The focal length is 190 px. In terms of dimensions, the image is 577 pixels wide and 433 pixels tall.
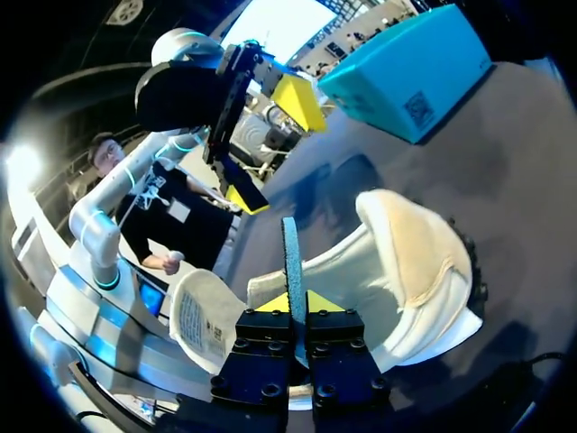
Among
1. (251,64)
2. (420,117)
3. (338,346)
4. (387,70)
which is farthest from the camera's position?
(420,117)

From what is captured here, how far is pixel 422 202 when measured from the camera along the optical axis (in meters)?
0.179

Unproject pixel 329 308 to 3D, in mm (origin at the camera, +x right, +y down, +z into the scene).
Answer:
(15, 45, 91)

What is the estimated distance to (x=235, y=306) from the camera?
0.430ft

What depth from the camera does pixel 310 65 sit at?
489.2cm

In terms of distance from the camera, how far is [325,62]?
15.344ft

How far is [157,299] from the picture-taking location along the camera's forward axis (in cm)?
280.7

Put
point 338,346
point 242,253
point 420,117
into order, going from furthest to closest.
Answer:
point 242,253
point 420,117
point 338,346

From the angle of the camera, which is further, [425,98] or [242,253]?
[242,253]

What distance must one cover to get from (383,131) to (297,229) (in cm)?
26.1

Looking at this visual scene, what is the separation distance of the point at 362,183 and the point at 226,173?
0.207 meters

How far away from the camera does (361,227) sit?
0.114 m

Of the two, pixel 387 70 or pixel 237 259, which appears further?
pixel 237 259

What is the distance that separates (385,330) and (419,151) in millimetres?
229

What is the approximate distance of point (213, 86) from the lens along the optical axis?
0.407ft

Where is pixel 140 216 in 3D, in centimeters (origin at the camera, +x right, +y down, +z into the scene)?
(-74.4, -2.7, 64.5)

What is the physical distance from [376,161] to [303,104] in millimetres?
230

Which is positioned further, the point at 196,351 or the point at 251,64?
the point at 251,64

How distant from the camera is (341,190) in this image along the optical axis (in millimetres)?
328

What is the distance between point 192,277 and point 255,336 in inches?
2.58

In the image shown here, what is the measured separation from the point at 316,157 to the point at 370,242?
45.6 cm

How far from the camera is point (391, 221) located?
65 mm

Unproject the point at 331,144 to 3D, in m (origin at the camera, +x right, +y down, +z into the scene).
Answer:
(0.083, -0.212, 0.489)
